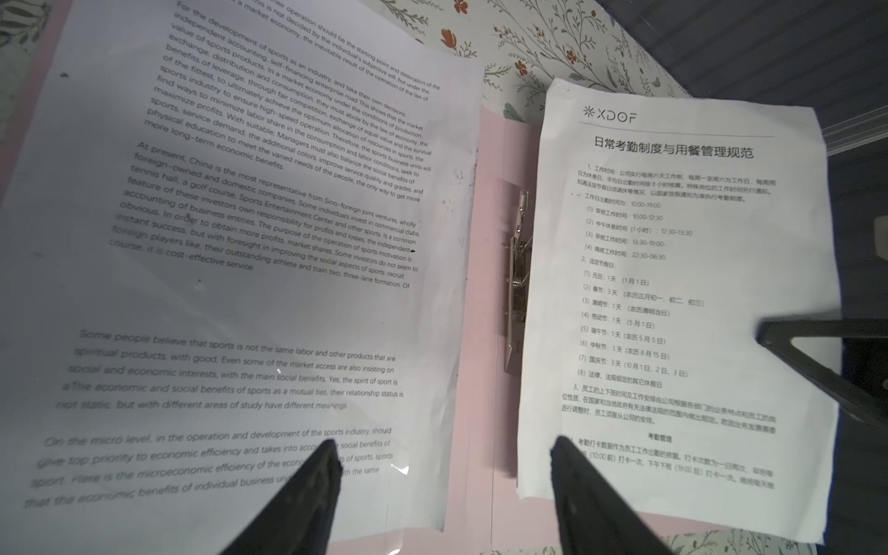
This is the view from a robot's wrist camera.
the silver clip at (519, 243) left/right of gripper:
Right
TCP approach distance the silver clip:
17.1 centimeters
